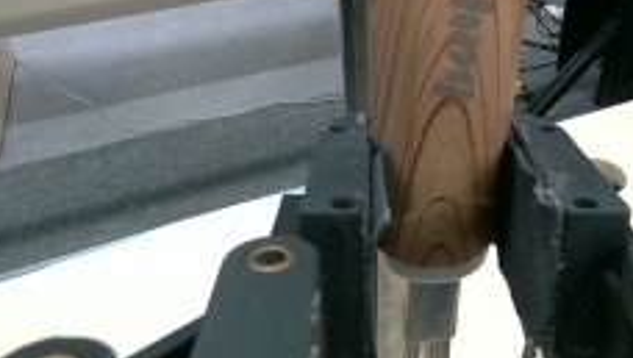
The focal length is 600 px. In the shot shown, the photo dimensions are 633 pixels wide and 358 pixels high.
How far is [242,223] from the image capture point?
0.53 m

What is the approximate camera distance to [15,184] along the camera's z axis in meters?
1.56

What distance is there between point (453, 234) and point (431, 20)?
0.113 feet

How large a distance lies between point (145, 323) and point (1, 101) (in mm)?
1499

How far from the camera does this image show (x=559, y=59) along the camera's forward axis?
5.783 ft

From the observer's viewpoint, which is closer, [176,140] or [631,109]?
[631,109]

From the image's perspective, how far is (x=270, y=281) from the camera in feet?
0.23

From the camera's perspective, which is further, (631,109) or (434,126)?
(631,109)

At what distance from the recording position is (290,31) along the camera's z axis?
2077mm

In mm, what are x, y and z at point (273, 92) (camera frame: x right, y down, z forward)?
(-123, -257, 1802)

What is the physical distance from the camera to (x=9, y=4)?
142.5 centimetres

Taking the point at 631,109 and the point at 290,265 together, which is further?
the point at 631,109

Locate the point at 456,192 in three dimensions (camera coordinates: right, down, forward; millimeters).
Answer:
(22, 2, 94)

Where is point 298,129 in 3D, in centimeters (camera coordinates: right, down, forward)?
(-4.5, -13.9, 166.6)

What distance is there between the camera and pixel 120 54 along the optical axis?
2008 mm

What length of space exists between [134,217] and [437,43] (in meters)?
1.44

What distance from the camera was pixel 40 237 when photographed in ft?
4.67

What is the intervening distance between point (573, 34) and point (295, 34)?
91.7 cm

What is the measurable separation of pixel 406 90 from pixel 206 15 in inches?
87.13

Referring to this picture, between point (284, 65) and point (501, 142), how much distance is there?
185.9 centimetres

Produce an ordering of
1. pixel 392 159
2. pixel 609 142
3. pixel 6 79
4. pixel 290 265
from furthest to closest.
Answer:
pixel 6 79 > pixel 609 142 > pixel 392 159 > pixel 290 265

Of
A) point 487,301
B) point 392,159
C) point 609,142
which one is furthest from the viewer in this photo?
point 609,142

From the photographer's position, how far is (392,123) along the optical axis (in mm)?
93
